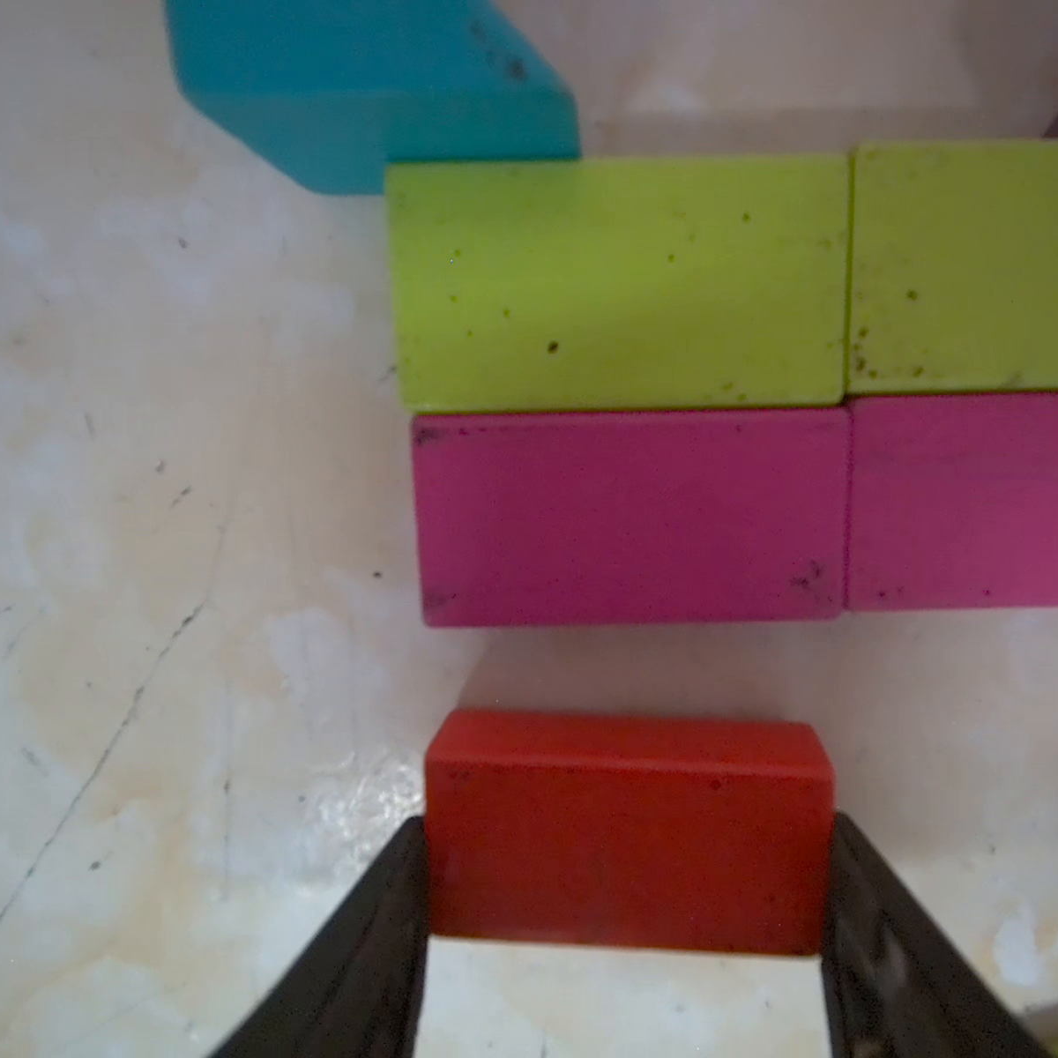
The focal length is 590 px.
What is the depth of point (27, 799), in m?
0.10
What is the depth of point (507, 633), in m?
0.10
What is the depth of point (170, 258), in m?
0.09
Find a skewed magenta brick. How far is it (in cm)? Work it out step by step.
Location: (622, 516)
Edges: (417, 522), (845, 513)
Apparent size = √((845 - 417)² + (522 - 513)²) = 428 px
Real size ≈ 6.0 cm
Depth = focal length × real size / apparent size = 590 × 6.0 / 428 = 8.3 cm
